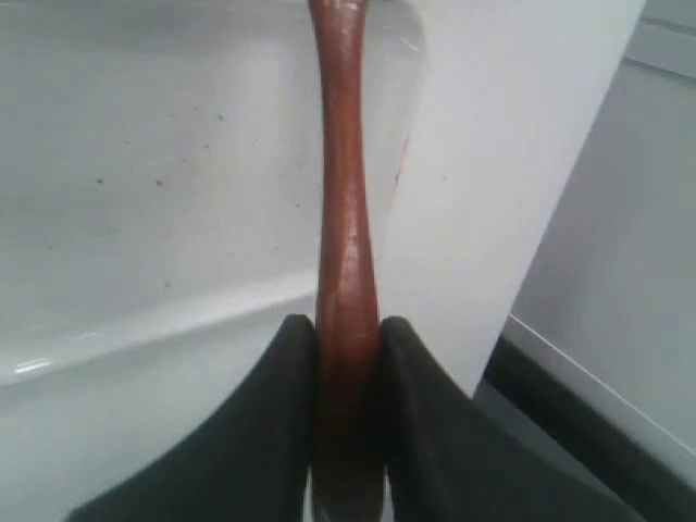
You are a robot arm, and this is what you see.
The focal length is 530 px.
Could you work out the distance between the surface at (58, 224) and the dark reddish-brown wooden spoon located at (343, 162)?
Options: 311 mm | 187 mm | 863 mm | 518 mm
=> 187 mm
Could you work out the distance between the white bench located at (511, 162) and the shallow white plastic tray located at (164, 162)?
Options: 613 mm | 292 mm
=> 292 mm
Could you work out the distance between the surface at (592, 398) and the surface at (247, 170)?
Options: 910 mm | 1276 mm | 1789 mm
=> 910 mm
Could you work out the distance between the surface at (64, 504) and the surface at (680, 239)?
Options: 523 mm | 2182 mm | 842 mm | 1355 mm
=> 842 mm
Could you work out the distance between the surface at (106, 133) and the surface at (20, 401)?
Options: 144 mm | 694 mm | 316 mm | 1526 mm
=> 144 mm
camera distance: the surface at (20, 401) less than the dark reddish-brown wooden spoon located at (343, 162)?
Options: No | Yes
=> No
What is the distance between the camera and the white bench located at (511, 162)?
Options: 445 mm | 973 mm
=> 445 mm
